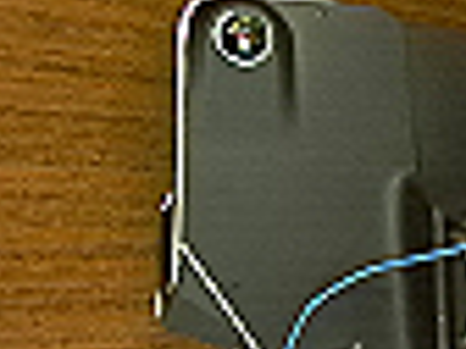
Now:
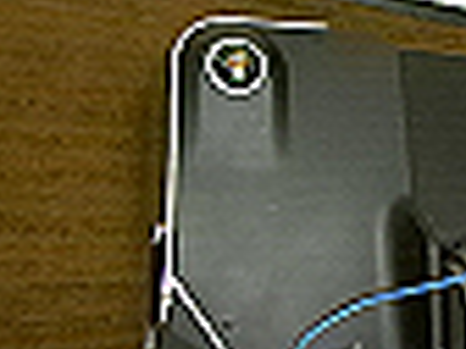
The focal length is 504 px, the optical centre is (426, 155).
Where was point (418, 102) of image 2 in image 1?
[423, 77]
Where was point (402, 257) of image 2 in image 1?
[407, 227]
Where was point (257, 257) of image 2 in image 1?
[266, 225]
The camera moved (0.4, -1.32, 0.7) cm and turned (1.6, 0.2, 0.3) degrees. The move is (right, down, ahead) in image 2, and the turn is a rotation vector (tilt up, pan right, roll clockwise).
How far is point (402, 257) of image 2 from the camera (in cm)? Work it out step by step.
Same point in image 1: (407, 227)
Lens distortion: small
Without the rotation = (407, 227) rotated by (-1.6, -0.2, -0.3) degrees = (406, 242)
Parallax in y = 242 - 257 = -15 px
Pixels from centre = 242 - 155 = 87 px
Depth = (focal length * move down - pixels from centre * move ahead) / parallax = (504 * (-1.32) - 87 * 0.7) / (-15) = (-665.28 - 60.9) / (-15) = -726.18 / (-15) = 48.4 cm
